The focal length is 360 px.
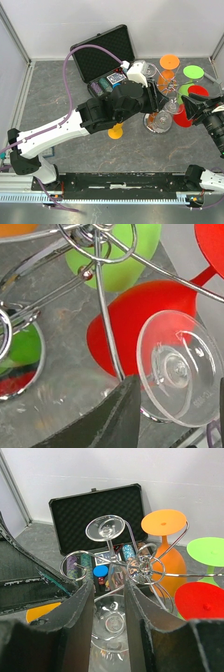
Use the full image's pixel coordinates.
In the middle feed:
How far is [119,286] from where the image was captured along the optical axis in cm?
38.1

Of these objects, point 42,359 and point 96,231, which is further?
point 42,359

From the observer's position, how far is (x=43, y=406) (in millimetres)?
506

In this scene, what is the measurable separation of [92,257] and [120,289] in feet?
0.58

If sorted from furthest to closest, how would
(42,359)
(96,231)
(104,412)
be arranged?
(42,359)
(96,231)
(104,412)

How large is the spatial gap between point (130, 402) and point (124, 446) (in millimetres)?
18

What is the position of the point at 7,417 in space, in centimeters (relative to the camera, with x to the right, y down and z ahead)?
(-12.6, 10.2, 48.2)

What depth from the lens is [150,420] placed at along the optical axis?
22.57 inches

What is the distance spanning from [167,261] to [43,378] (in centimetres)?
34.4

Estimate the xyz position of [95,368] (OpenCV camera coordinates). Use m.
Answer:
(-0.022, 0.050, 0.557)

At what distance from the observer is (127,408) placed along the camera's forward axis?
11.2 centimetres

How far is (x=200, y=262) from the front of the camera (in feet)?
2.26

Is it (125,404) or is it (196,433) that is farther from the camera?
(196,433)

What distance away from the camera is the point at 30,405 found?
499 millimetres

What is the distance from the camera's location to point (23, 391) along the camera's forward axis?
19.28 inches

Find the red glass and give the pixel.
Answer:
[139,321]

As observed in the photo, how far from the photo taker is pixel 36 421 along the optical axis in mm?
495

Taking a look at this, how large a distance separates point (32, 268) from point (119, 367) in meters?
0.10
